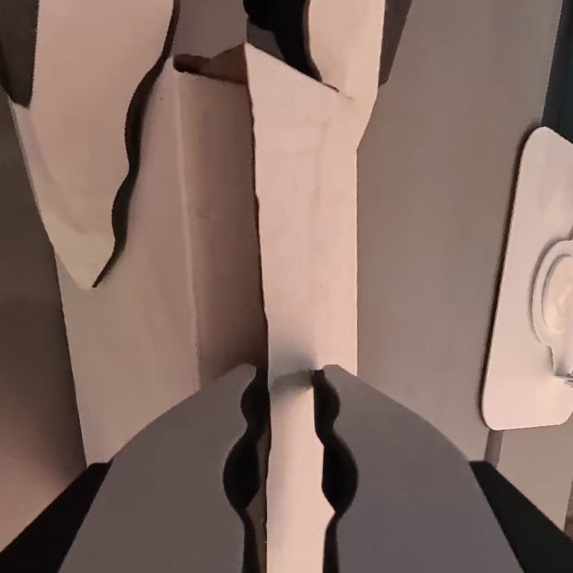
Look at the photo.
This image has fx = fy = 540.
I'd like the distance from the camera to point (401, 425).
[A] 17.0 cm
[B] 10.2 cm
[B]
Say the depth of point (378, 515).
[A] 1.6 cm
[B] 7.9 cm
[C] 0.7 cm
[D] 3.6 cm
[B]
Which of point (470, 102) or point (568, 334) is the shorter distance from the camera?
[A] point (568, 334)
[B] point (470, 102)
[B]
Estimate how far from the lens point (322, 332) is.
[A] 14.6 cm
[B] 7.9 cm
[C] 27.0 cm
[A]
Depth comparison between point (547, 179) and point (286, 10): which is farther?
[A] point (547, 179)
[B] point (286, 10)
[A]
